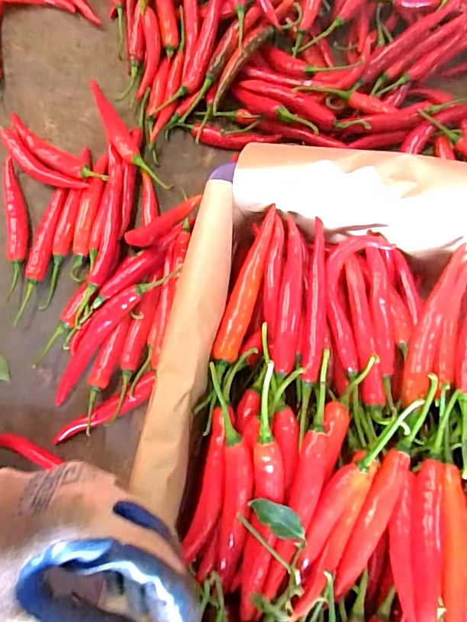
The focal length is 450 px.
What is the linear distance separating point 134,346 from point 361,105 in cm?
33.7

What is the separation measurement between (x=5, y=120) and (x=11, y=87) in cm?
4.3

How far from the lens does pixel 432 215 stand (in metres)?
0.340

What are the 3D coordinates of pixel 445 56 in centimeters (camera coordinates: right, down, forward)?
(22.5, -27.1, 47.1)

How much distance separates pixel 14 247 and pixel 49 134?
147mm

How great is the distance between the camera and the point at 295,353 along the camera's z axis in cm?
34.2

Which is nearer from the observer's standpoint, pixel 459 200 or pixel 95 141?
pixel 459 200

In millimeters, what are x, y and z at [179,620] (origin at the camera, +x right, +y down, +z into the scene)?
(-26, 149, 222)

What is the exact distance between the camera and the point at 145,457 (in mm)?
294

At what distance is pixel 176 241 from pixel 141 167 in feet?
0.304

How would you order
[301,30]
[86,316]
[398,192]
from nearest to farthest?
1. [398,192]
2. [86,316]
3. [301,30]

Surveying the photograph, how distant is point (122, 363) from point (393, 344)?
0.241m

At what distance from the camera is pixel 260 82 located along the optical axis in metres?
0.473

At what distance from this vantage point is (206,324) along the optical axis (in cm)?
32.5

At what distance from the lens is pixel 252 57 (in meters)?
0.485

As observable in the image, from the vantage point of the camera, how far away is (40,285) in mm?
452

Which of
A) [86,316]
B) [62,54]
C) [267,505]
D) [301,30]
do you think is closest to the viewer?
[267,505]

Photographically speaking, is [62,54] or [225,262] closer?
[225,262]

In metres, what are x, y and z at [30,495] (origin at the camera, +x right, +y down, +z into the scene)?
(-0.098, 0.088, 0.217)

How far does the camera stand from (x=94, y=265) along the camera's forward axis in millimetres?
432

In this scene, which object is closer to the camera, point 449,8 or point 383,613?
point 383,613

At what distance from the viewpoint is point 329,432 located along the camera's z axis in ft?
1.038

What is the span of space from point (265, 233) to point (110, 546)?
0.786 ft
